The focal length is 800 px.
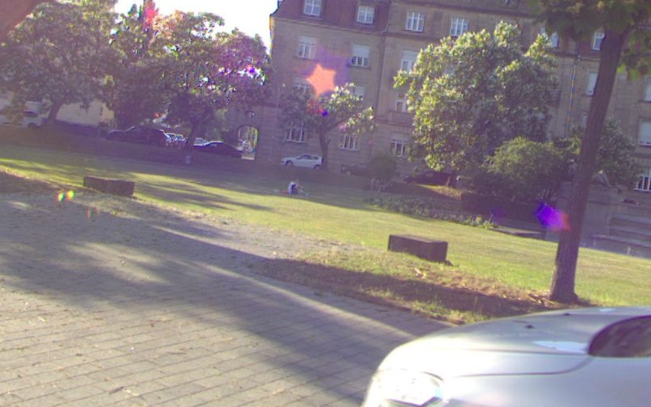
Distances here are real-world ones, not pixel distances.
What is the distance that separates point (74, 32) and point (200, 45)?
875 cm

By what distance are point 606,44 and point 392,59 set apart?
72.0 metres

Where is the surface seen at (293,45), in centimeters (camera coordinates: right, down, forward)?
(-301, -1514, 7978)

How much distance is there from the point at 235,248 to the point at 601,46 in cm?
507

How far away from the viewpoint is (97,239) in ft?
32.4

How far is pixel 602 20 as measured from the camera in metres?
7.42

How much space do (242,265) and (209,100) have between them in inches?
1930

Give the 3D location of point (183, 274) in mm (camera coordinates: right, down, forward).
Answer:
(-1408, 677, 8241)

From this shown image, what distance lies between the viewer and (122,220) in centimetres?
1180

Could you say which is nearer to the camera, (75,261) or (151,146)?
(75,261)

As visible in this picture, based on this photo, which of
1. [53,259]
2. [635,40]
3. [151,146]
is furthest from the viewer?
[151,146]

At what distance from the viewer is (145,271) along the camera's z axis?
8210 mm

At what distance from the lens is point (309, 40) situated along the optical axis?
79802mm

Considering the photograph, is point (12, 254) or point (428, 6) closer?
point (12, 254)

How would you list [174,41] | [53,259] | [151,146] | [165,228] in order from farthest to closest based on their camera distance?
[151,146] > [174,41] > [165,228] > [53,259]

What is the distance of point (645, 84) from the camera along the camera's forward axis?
9583mm

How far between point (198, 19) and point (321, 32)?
23.0 metres

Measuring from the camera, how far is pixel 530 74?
57.6 m

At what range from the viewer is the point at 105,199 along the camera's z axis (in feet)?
46.1

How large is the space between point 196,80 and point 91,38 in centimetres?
774

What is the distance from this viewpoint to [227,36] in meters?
61.1

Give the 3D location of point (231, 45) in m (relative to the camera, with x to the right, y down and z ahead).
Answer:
(-6.77, -11.21, 59.39)

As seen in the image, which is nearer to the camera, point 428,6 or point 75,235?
point 75,235
